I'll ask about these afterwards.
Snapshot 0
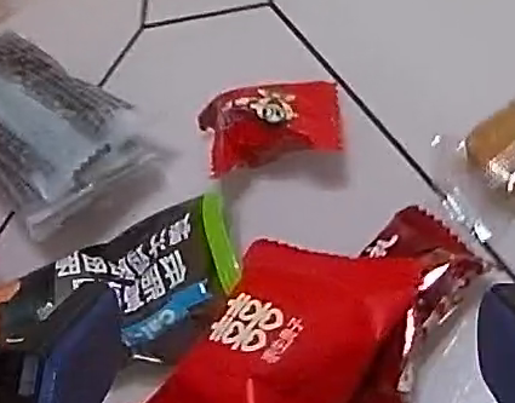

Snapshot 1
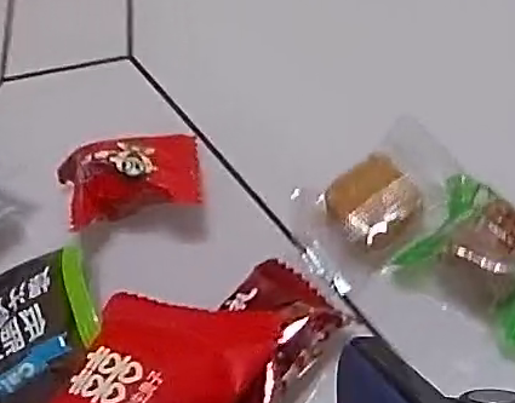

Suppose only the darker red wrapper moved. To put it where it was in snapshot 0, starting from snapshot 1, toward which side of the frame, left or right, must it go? right
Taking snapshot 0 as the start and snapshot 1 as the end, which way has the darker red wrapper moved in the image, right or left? left
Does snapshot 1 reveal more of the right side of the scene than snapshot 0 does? yes
